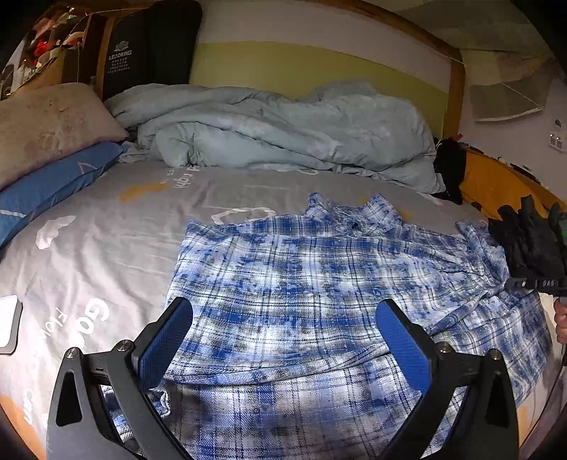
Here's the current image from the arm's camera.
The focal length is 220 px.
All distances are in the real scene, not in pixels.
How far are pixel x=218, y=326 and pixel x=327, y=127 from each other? 71.3 centimeters
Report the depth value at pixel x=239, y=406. 12.2 centimeters
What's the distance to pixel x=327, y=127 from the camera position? 68.2 centimeters
